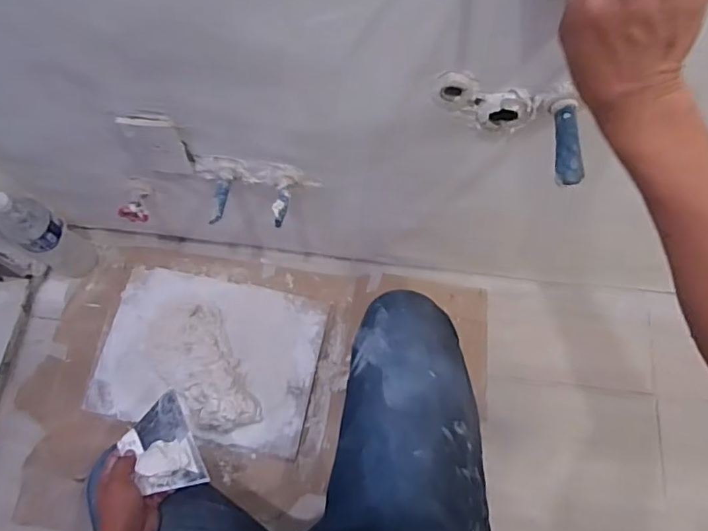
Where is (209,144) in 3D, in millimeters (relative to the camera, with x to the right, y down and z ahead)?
(-200, -168, 701)

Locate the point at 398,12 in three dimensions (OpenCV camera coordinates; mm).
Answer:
(40, -228, 464)

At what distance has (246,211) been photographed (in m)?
0.90

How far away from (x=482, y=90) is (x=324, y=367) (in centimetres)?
58.9

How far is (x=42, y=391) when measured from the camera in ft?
3.02

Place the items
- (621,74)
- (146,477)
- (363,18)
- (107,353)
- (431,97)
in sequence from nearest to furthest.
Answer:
(621,74) < (363,18) < (431,97) < (146,477) < (107,353)

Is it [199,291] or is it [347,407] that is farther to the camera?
[199,291]

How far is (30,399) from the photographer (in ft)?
2.99

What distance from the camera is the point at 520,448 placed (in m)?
0.92

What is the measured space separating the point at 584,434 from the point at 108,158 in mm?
937

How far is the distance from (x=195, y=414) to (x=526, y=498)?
1.927 feet

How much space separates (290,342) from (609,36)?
0.74m

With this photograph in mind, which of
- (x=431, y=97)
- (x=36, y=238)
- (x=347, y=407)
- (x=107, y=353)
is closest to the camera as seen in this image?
(x=431, y=97)

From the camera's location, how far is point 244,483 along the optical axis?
0.90 meters

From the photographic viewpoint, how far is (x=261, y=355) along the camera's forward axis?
954 millimetres

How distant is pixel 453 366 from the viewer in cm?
73.0

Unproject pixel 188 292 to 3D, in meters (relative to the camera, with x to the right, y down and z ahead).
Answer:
(-0.323, 0.052, 0.989)

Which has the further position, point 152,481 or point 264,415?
point 264,415

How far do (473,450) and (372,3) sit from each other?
534 millimetres

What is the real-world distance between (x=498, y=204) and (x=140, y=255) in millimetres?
713

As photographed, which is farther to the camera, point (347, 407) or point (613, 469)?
point (613, 469)

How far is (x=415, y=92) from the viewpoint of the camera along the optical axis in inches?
21.97

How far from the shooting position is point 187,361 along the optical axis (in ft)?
3.04
